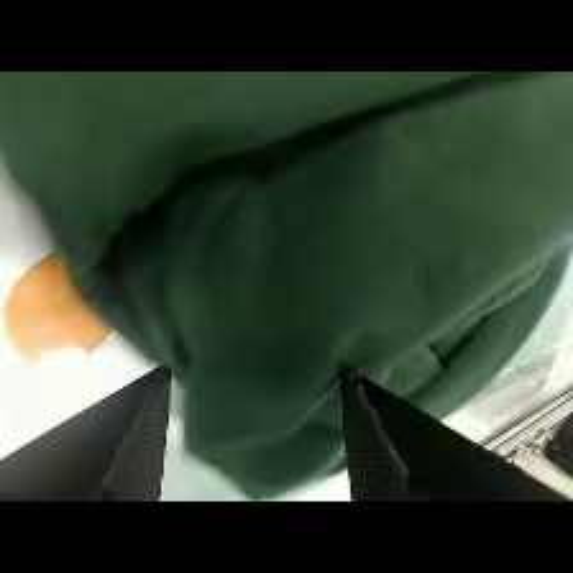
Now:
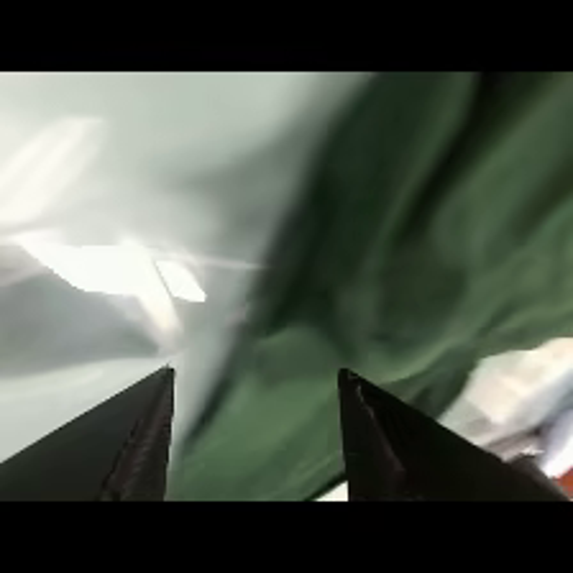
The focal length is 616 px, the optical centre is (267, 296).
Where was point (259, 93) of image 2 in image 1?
out of view
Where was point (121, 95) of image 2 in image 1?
out of view
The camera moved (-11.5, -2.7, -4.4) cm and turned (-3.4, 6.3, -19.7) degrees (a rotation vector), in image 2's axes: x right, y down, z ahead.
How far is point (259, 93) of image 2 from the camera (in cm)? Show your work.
Match in image 1: out of view, so can't triangulate
Estimated depth ≈ 14.0 cm
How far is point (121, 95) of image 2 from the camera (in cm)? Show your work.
Match in image 1: out of view, so can't triangulate
Estimated depth ≈ 12.1 cm
